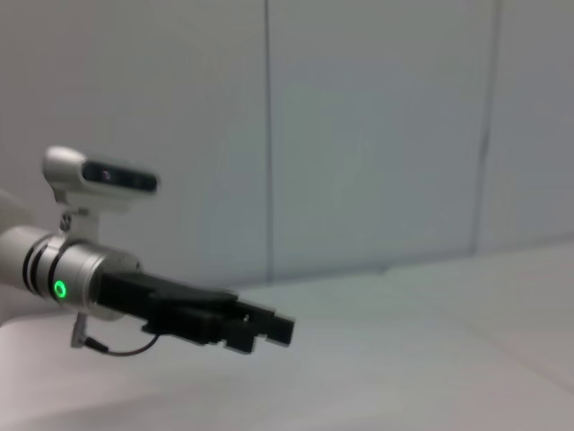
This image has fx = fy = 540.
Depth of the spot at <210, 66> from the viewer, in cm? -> 74.3 centimetres.
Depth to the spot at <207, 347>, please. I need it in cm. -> 67.4 centimetres.
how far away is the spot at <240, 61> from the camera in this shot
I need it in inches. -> 29.6 inches.
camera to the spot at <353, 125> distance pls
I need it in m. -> 0.833 metres.
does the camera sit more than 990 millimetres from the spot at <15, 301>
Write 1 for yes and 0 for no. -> 0
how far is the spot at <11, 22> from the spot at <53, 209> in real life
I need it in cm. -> 24.0 centimetres.
